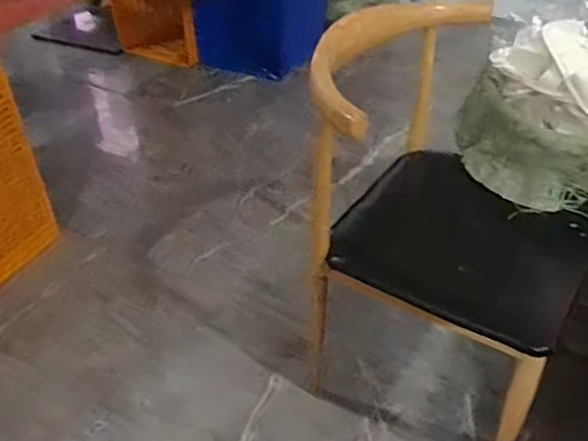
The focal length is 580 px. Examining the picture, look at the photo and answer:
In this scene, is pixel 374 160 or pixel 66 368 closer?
pixel 66 368

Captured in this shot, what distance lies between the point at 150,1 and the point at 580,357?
2186 mm

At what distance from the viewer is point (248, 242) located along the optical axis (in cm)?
183.5

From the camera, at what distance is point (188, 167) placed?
2.306 metres

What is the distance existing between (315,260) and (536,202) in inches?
16.45

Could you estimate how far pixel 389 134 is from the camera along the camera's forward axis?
2028 millimetres

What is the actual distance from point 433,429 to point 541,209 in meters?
0.492

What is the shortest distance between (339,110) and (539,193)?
0.482m

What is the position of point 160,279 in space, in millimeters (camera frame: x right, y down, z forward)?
(-448, 198, 1933)

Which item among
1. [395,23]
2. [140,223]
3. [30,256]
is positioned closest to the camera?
[395,23]

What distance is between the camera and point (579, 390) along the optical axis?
4.316ft

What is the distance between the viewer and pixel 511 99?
117.4 centimetres

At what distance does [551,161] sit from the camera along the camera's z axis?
3.480 feet

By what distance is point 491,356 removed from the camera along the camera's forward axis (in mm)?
1339

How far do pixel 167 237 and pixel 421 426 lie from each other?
1.027 metres

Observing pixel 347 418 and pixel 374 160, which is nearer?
pixel 347 418

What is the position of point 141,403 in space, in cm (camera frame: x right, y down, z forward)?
(-33.7, 40.4, 127.0)

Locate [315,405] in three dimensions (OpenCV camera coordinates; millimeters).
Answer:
(46, 409, 1283)

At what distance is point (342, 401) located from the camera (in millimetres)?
1292

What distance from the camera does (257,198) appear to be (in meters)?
1.946

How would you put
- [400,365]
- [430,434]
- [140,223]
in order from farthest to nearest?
[140,223] > [400,365] > [430,434]

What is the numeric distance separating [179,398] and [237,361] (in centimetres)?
15.6
